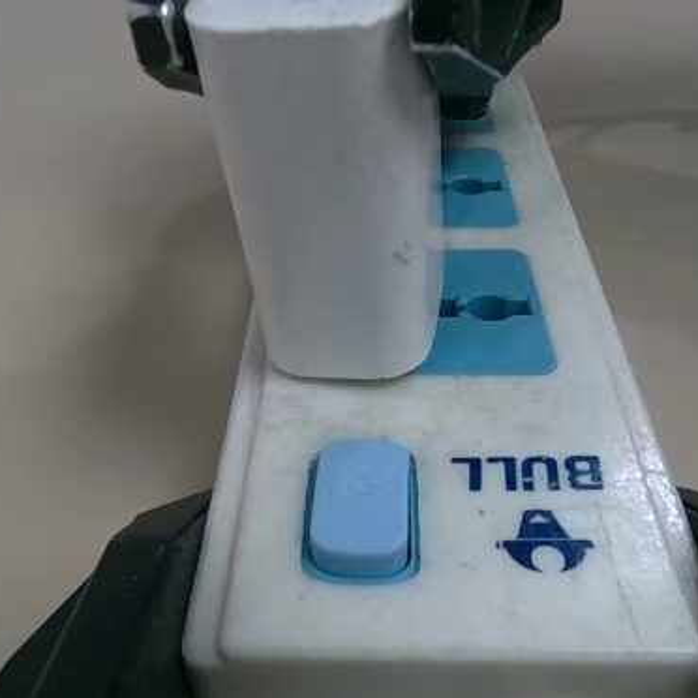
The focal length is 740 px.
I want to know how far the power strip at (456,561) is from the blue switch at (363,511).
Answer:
1 cm
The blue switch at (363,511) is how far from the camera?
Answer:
8 cm
